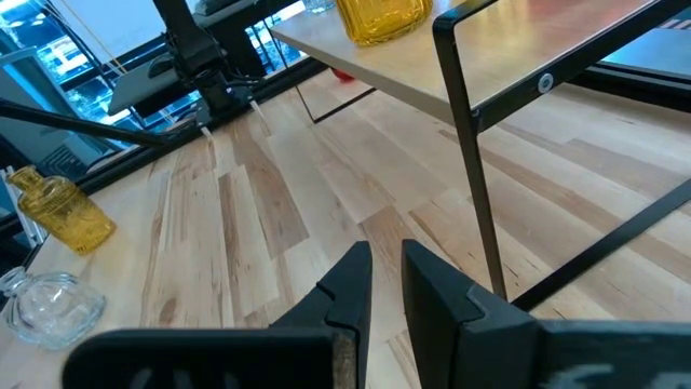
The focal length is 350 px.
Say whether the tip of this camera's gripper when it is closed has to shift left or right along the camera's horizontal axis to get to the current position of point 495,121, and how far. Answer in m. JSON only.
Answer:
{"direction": "right", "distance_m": 0.045}

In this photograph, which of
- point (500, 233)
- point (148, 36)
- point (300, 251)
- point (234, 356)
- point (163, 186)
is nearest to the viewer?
point (234, 356)

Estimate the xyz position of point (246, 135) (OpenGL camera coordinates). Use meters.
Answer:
(-0.182, 0.103, -0.604)

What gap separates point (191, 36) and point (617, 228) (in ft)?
2.100

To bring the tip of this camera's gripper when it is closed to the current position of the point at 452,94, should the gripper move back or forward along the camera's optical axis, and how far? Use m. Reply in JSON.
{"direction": "forward", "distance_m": 0.019}

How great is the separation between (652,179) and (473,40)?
185mm

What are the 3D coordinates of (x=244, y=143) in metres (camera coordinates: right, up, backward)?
(-0.179, 0.087, -0.582)

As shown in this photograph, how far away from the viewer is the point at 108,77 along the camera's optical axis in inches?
113.34

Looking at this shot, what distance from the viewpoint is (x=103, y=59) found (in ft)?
9.167

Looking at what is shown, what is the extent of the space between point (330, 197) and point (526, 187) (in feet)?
0.622

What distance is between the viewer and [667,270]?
20.1 centimetres

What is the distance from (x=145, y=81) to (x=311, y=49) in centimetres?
98.2

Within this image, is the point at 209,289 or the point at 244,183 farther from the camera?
the point at 244,183

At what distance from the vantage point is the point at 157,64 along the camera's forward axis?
106.0cm

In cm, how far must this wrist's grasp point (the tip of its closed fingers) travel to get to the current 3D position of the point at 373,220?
21.7

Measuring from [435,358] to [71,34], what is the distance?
3.628m

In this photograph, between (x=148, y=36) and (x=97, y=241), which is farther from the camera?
(x=148, y=36)

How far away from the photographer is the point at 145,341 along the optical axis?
3.5 cm

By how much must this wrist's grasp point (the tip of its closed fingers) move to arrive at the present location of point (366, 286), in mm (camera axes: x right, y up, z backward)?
(-7, -1, 35)

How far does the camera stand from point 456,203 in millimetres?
304

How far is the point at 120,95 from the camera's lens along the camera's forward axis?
103.1cm

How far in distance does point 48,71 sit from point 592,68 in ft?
6.932

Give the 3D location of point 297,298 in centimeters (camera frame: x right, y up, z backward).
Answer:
(-4.5, -8.5, -28.7)

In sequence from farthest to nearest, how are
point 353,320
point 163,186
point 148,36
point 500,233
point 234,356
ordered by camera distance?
point 148,36
point 163,186
point 500,233
point 353,320
point 234,356

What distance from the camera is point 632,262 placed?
212 mm

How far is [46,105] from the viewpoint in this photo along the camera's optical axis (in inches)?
60.96

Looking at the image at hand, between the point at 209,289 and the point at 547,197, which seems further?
the point at 209,289
